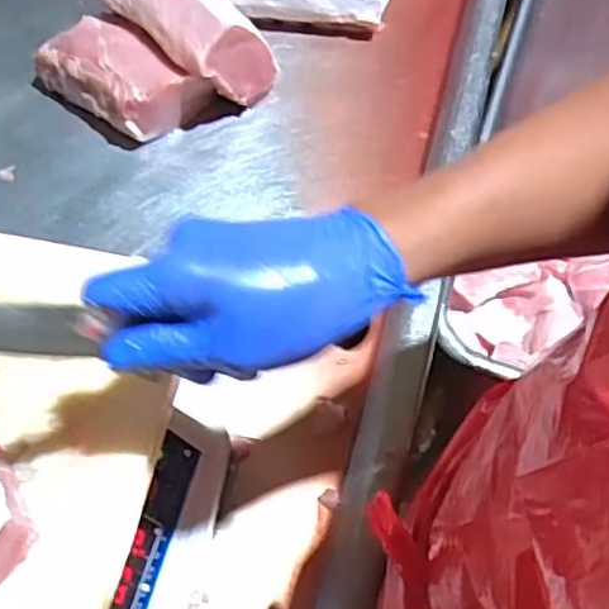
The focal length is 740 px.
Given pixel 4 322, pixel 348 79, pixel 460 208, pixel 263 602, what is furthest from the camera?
pixel 348 79

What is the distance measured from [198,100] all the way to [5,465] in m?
0.49

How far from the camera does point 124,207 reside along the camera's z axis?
0.73 m

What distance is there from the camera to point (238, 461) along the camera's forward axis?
0.59m

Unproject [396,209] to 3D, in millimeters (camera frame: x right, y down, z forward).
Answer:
(40, -41, 329)

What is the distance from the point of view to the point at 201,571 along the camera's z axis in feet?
1.81

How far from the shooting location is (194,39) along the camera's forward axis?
70.5cm

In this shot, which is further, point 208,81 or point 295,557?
point 208,81

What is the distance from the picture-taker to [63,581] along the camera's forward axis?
0.39 m

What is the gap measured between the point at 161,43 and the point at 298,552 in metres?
0.50

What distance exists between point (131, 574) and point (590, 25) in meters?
1.06

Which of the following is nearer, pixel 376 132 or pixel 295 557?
pixel 295 557

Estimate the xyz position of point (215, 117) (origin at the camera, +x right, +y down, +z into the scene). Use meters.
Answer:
(-0.096, -0.199, 0.797)

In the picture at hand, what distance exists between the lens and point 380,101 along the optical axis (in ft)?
2.65

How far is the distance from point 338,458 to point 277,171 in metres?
0.31

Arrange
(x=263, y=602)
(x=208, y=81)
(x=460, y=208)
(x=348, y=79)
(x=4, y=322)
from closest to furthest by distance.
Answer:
1. (x=4, y=322)
2. (x=460, y=208)
3. (x=263, y=602)
4. (x=208, y=81)
5. (x=348, y=79)

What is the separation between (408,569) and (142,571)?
0.20 metres

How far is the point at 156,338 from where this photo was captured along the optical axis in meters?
0.33

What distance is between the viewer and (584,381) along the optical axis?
0.813ft

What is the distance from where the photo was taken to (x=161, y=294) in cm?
31.6

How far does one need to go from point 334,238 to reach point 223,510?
319 millimetres

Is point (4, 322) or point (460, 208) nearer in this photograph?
point (4, 322)

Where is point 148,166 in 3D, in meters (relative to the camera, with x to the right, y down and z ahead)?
(-0.160, -0.140, 0.757)
